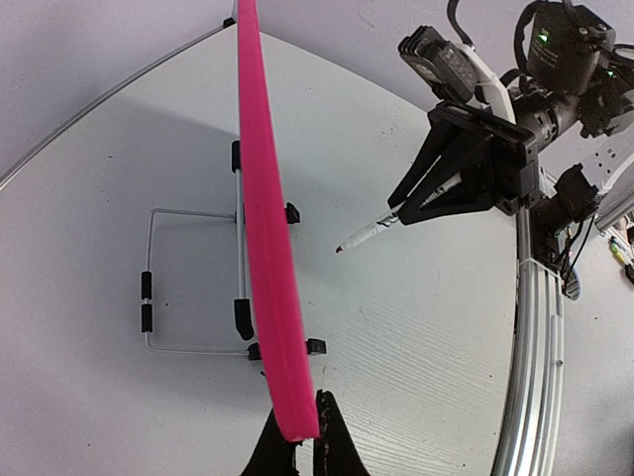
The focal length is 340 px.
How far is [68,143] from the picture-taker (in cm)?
37.3

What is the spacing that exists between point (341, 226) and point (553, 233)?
0.438 m

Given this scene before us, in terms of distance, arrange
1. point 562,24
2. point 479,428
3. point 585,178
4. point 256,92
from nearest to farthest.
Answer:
point 256,92
point 562,24
point 479,428
point 585,178

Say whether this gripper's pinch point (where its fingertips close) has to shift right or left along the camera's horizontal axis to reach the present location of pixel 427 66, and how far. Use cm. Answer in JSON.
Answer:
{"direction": "right", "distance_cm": 7.3}

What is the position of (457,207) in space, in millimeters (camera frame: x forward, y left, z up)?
(236, -112, 18)

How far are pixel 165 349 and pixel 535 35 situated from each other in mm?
414

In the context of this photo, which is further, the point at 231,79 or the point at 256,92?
the point at 231,79

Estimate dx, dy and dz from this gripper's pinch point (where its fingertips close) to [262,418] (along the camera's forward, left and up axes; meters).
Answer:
(0.185, 0.043, -0.121)

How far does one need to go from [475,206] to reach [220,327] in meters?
0.255

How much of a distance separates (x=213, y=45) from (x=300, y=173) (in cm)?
36.7

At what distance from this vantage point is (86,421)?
0.743ft

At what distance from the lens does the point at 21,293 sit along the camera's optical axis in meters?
0.262

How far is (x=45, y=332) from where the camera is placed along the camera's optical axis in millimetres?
253

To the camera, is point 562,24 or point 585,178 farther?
point 585,178

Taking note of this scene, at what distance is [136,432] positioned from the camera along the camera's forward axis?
23.8cm

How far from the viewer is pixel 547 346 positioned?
1.316ft

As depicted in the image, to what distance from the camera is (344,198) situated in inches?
17.73

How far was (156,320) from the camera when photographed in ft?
0.982

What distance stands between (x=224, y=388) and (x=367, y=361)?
0.150 m

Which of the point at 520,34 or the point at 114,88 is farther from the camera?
the point at 114,88

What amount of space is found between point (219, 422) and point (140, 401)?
2.97 inches

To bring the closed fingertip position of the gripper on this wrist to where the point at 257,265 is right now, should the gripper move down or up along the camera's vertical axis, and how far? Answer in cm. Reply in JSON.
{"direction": "up", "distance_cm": 4.7}

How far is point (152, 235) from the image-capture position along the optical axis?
0.345 metres

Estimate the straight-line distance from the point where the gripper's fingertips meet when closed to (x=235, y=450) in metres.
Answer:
0.227

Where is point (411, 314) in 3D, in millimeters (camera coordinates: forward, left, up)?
(382, -123, -99)

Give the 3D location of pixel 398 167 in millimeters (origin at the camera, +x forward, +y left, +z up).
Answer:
(520, -144, 104)

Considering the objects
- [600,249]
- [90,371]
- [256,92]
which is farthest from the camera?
[600,249]
